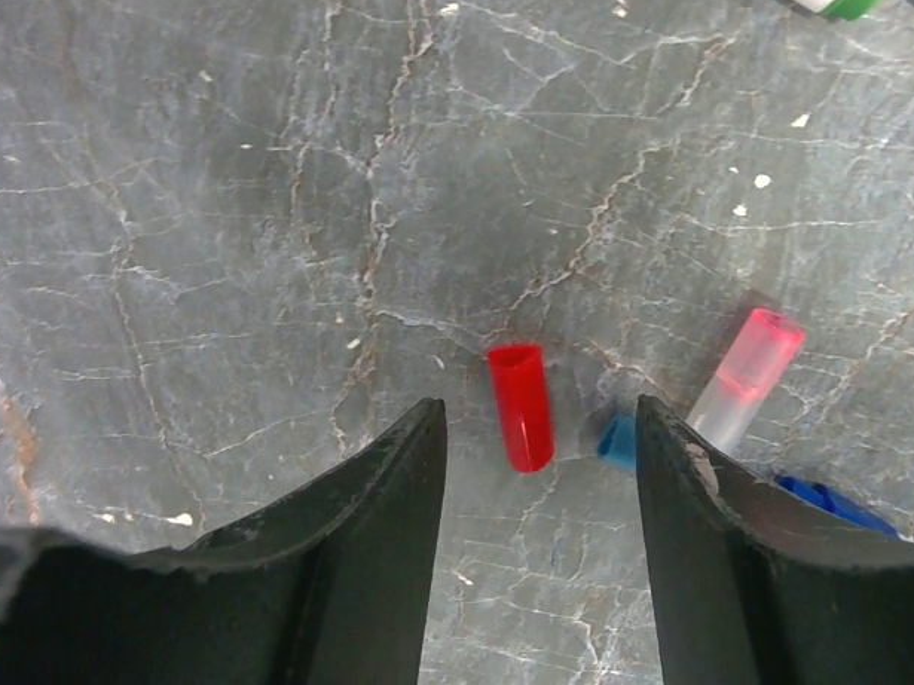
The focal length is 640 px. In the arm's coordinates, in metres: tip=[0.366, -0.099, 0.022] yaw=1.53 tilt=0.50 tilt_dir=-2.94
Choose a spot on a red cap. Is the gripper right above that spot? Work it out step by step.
Red cap: pixel (513, 361)
Spot straight below the gripper: (542, 400)
Offset right in the image: about -0.007 m
Offset up in the image: about 0.009 m
Image right, in the arm's axes = (cos(yaw), sin(yaw)) = (cos(1.53), sin(1.53)) = (0.041, 0.999)
Image up, in the arm's axes = (-sin(yaw), cos(yaw)) = (-0.999, 0.041)
Move = offset right * image right + offset up * image up = -0.007 * (0.041, 0.999) + 0.009 * (-0.999, 0.041) = (-0.009, -0.007) m
New position = tip + move = (0.366, -0.099) + (-0.009, -0.007) = (0.357, -0.106) m
Distance to move = sqrt((-0.009)^2 + (-0.007)^2) = 0.011 m
Lined up (within 0.02 m)? 0.011 < 0.02, so yes
